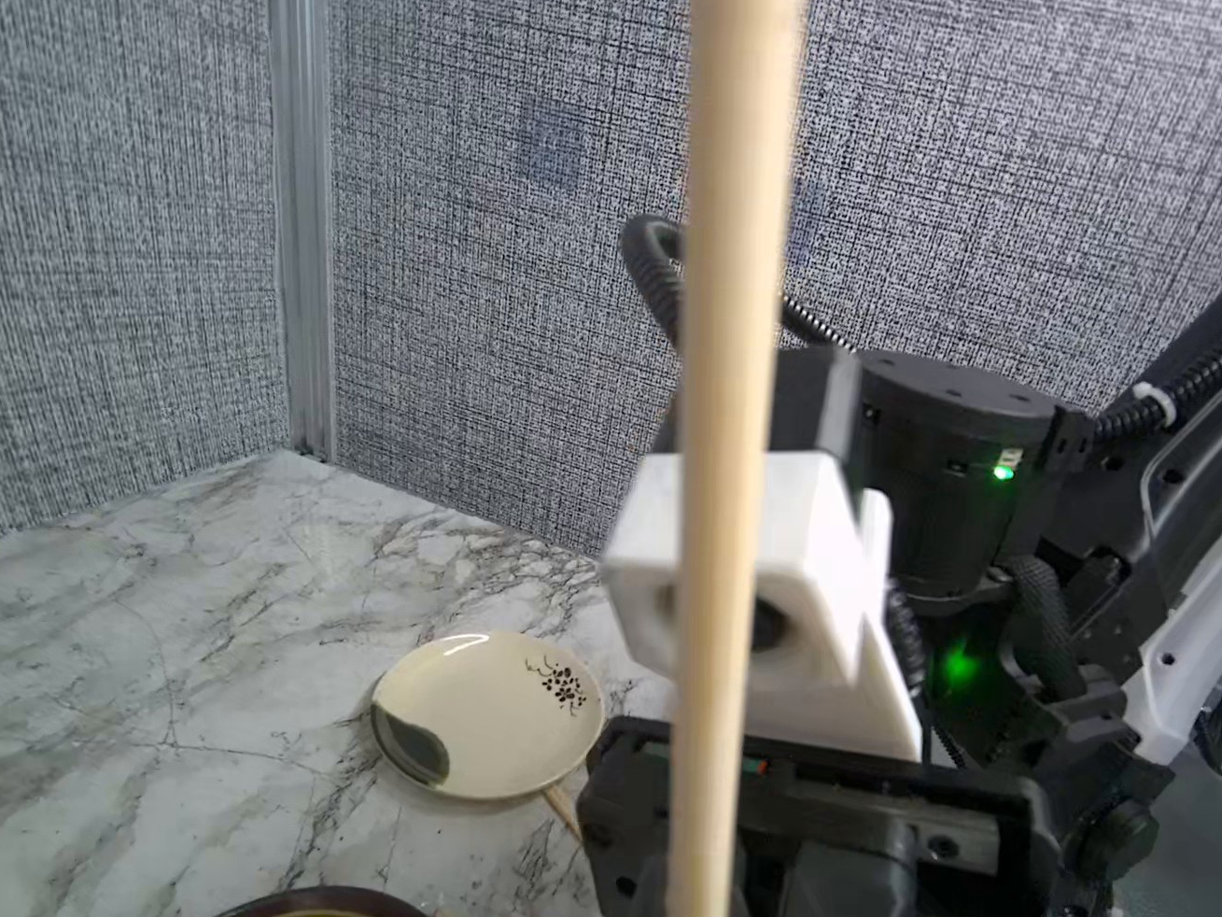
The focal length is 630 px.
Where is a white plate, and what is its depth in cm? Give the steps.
Position in the image: (495, 699)
Edges: (373, 722), (602, 709)
Span in pixels = sqrt((602 - 373)^2 + (722 - 709)^2) = 229 px
Physical span: about 14.7 cm
Depth = focal length * physical span / span in pixels = 630 * 14.7 / 229 = 40.4 cm
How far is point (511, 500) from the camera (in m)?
0.729
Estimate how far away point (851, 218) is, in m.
0.548
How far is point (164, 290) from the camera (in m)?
0.574
